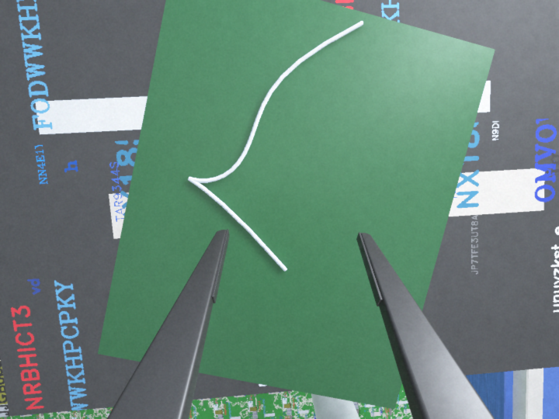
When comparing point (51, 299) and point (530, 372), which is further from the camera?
point (530, 372)

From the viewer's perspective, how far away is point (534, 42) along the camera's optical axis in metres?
0.228

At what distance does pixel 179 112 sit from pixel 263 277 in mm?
163

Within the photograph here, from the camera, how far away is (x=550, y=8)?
0.226 meters

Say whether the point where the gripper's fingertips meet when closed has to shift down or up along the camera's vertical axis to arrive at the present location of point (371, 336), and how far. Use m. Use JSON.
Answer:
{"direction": "down", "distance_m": 0.107}

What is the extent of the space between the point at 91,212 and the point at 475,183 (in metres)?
0.349

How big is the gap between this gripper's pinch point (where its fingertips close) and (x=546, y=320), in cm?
29.3

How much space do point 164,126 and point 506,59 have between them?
1.020 feet

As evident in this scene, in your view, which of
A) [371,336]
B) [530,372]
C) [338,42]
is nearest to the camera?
[338,42]

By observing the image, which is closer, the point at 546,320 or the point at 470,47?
the point at 470,47

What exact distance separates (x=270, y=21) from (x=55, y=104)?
0.196 metres

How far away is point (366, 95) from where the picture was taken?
8.85 inches

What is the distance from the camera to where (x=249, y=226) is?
0.229 m

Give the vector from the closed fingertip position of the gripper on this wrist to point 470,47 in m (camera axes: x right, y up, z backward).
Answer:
(0.162, 0.158, -0.082)

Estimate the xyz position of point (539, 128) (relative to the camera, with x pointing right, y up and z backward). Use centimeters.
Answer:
(24.1, 7.5, -23.4)

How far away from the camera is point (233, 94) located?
8.66 inches

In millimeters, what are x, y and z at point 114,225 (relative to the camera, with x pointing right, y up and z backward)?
(-146, -14, -225)

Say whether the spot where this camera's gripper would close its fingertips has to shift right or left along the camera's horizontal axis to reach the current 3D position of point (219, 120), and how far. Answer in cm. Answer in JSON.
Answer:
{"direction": "left", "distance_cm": 6.0}

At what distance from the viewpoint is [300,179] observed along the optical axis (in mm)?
228

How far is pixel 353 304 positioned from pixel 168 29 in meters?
0.293

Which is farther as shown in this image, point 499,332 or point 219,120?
point 499,332

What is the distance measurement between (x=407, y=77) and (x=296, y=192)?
0.465 ft

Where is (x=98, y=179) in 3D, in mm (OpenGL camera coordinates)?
(-158, 26, -221)

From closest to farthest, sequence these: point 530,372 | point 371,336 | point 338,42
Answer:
point 338,42
point 371,336
point 530,372

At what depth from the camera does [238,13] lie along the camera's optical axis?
0.215m

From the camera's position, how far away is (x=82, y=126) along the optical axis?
217mm

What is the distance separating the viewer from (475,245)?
24.0 cm
